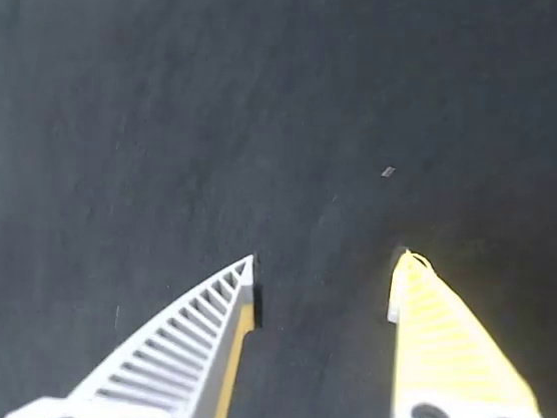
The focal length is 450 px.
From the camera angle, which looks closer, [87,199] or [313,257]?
[313,257]

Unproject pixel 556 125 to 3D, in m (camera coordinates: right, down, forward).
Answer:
(0.117, -0.035, 0.191)

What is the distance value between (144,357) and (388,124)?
150mm

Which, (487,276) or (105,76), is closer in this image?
(487,276)

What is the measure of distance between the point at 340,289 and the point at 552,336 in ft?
0.271

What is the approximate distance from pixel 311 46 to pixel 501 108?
3.55 inches

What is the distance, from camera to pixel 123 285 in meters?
0.213

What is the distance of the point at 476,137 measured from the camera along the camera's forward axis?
195 mm

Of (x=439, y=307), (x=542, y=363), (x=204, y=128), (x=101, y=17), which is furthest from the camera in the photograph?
(x=101, y=17)

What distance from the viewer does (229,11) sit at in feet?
0.751

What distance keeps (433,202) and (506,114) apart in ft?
0.163

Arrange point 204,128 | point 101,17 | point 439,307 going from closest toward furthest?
1. point 439,307
2. point 204,128
3. point 101,17

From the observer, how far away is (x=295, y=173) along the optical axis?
20.7 centimetres

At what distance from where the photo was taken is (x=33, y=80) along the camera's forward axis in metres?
0.246

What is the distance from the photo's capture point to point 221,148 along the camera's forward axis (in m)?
0.215

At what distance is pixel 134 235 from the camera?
8.51 inches

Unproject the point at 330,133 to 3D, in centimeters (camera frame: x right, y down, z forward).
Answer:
(2.4, -3.4, 20.7)

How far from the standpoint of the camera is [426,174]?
0.196 meters

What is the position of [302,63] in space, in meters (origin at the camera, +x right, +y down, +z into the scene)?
(0.011, -0.069, 0.217)

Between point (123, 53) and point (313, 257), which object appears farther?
point (123, 53)

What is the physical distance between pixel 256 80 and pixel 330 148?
5.0 centimetres

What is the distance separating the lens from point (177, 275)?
8.20 inches

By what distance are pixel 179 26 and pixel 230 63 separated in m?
0.036
